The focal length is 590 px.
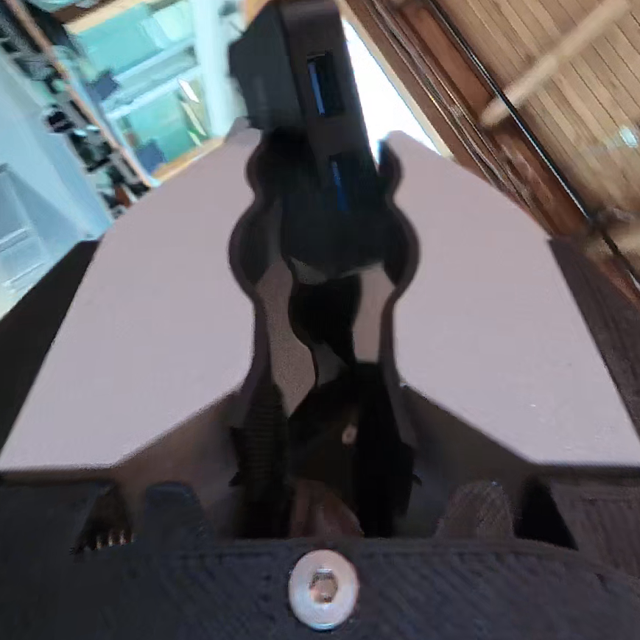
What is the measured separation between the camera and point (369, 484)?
213 millimetres

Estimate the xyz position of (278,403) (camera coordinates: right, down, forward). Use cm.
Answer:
(-1.2, 2.1, 18.1)

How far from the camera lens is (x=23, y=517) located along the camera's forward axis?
65 mm

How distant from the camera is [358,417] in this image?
20.2cm

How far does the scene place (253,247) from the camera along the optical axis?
0.100 metres

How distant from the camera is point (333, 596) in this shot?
0.059m

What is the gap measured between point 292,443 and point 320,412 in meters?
0.013

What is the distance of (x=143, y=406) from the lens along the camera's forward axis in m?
0.073

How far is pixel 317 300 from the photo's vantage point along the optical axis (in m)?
0.192

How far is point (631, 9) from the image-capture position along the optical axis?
2.857 m

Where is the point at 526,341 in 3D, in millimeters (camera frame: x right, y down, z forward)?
(27, 2, 79)
